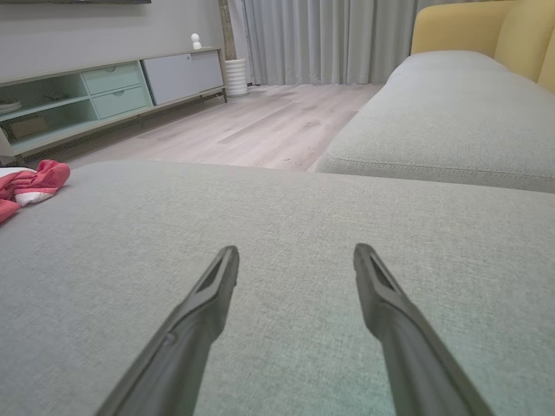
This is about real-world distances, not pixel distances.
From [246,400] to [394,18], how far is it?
12.048ft

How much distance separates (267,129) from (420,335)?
2.029 m

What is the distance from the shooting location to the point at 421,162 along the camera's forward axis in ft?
1.559

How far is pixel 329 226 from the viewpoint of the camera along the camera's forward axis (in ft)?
0.814

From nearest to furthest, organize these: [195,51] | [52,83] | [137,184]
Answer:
1. [137,184]
2. [52,83]
3. [195,51]

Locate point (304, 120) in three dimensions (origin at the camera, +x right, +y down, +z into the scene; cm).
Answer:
(19.7, -63.0, 210.9)

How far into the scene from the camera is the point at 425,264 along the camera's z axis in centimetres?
19.2

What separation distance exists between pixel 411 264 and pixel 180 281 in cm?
16.8

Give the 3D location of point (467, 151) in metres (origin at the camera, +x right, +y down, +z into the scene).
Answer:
(0.315, -0.095, 0.460)

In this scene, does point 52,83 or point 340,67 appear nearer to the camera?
point 52,83

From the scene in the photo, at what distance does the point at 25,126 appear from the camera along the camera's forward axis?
1.700 metres

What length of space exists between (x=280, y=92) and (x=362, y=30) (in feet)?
3.499

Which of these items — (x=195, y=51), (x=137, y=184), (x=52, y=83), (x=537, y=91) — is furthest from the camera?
(x=195, y=51)

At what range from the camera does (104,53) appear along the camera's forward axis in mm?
2254

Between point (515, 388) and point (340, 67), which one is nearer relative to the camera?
point (515, 388)

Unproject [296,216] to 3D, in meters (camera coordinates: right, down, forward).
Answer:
(0.018, 0.008, 0.270)

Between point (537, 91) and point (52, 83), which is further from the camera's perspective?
point (52, 83)

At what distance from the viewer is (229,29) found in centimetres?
313.5

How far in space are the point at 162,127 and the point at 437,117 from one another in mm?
2222

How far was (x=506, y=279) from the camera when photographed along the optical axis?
172mm

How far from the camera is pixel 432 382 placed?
0.056 meters

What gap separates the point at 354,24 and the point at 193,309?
3703 millimetres

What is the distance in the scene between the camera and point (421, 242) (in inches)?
8.40
